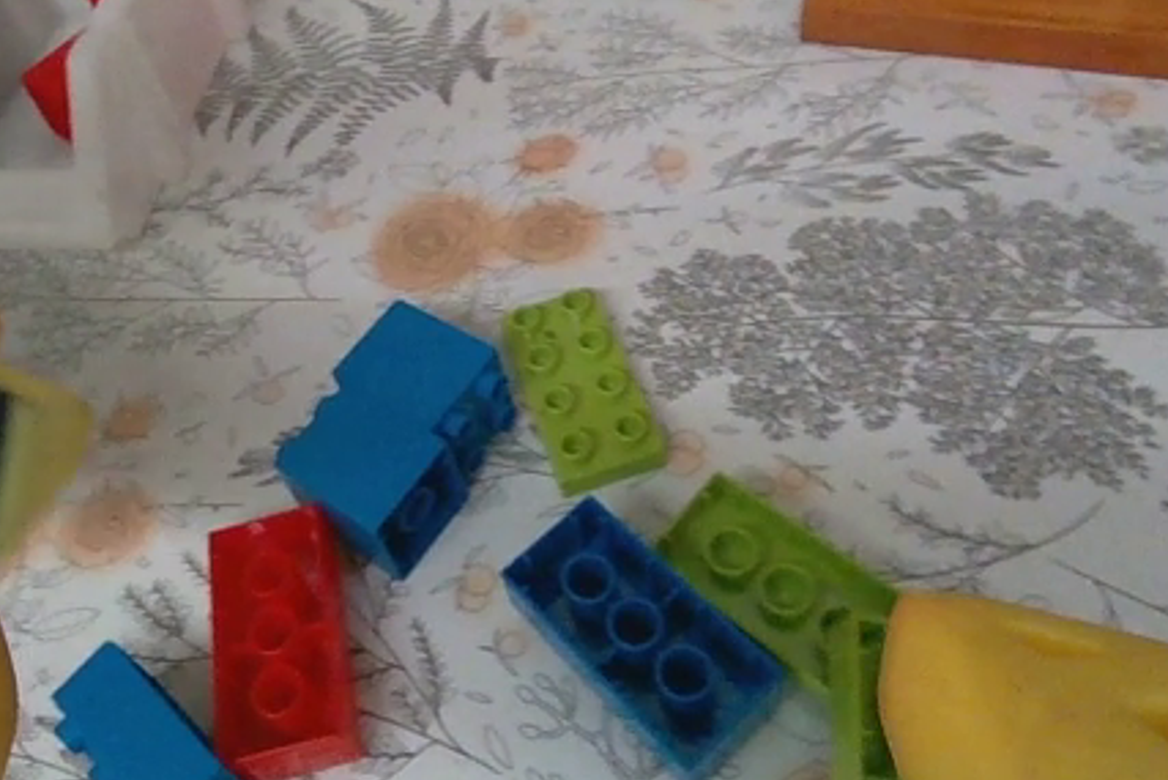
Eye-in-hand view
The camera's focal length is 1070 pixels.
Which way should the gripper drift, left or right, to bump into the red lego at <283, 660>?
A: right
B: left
B

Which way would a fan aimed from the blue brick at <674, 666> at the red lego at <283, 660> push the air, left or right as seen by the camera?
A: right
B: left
B

